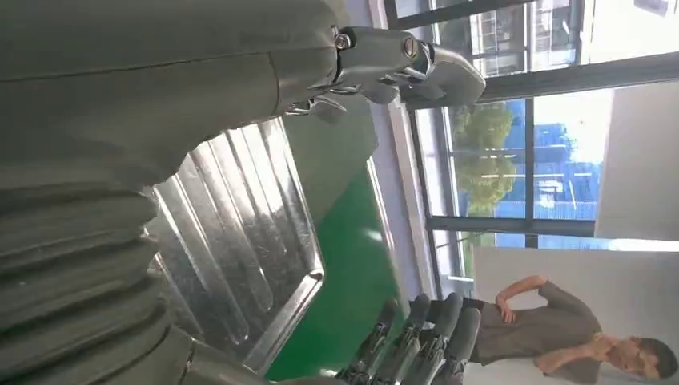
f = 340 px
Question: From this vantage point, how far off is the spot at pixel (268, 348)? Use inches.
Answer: The spot at pixel (268, 348) sits about 12.8 inches away.

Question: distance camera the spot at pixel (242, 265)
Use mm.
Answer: Somewhere near 313 millimeters.

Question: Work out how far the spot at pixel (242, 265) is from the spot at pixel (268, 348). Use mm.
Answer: It's about 86 millimeters.

